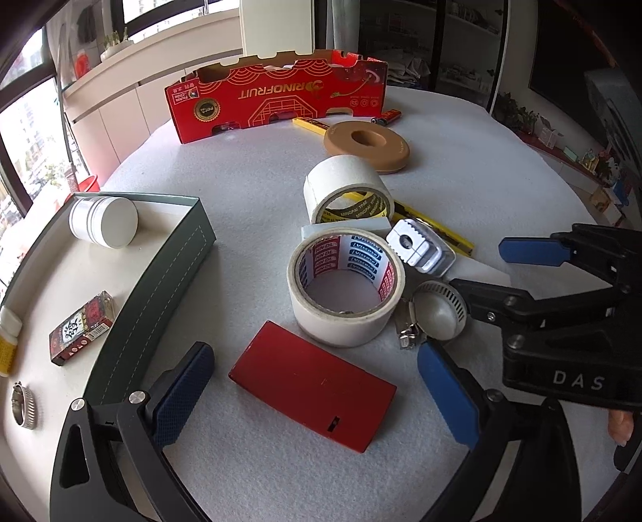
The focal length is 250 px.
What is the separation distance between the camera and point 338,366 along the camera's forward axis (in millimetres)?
100

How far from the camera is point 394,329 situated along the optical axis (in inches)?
4.71

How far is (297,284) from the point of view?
0.103 meters

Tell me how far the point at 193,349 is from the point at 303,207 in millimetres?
122

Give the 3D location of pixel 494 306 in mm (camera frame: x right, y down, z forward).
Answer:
(82, 15, 90)

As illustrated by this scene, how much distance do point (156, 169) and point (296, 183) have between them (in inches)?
7.31

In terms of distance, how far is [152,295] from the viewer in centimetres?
10.4

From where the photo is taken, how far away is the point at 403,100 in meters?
0.367

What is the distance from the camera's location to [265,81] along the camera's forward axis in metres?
0.229

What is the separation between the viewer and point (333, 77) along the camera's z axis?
9.44 inches

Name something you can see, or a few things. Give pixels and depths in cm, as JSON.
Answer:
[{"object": "fuzzy white felt table", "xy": [249, 192], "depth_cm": 18.8}, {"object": "flat red rectangular block", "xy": [313, 395], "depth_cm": 9.3}]

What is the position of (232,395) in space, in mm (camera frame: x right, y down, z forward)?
(-39, 57, 101)

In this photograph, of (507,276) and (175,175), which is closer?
(507,276)

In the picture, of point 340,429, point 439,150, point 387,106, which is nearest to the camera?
point 340,429

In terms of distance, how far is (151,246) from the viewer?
0.150 m

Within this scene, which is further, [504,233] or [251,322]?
[504,233]

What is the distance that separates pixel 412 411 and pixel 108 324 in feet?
0.569

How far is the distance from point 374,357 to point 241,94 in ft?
1.027
